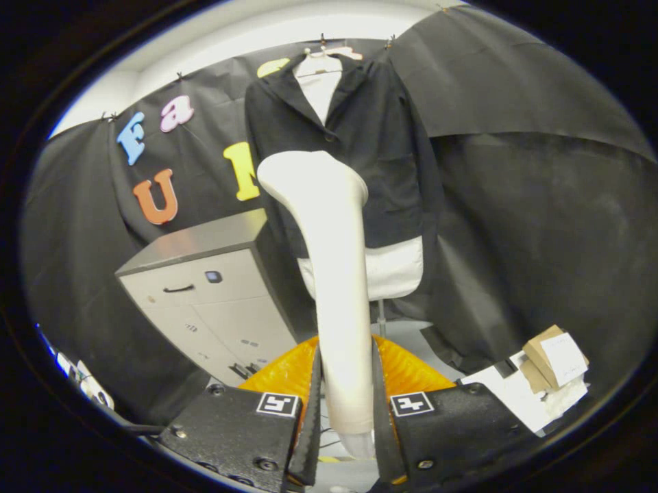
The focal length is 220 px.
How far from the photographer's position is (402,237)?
1.719ft

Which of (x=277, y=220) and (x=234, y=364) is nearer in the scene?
(x=277, y=220)

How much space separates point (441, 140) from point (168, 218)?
4.416 feet

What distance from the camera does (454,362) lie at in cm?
92.5

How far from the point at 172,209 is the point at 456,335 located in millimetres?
1711

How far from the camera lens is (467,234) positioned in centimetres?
80.2

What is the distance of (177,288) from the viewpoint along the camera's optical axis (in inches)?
18.60

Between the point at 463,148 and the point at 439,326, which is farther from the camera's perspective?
the point at 439,326

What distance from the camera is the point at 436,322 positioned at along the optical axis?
1.154m

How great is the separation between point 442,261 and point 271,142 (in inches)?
38.60

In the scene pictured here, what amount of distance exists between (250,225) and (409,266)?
436 millimetres

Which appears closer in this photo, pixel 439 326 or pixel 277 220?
pixel 277 220

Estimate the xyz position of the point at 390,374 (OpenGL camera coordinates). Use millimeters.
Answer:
(28, -73, -88)

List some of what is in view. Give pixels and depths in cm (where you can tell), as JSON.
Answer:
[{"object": "grey cabinet", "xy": [208, 294], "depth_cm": 49.0}, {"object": "dark jacket", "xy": [372, 130], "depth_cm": 44.2}, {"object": "white garment steamer", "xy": [332, 274], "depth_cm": 12.9}, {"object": "hanger", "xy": [320, 55]}]

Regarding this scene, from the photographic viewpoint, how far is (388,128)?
0.440 meters

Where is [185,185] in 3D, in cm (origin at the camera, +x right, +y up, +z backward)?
(-72.4, 34.9, -88.4)

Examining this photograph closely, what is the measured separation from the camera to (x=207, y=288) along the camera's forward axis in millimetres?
481

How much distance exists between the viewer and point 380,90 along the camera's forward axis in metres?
0.399
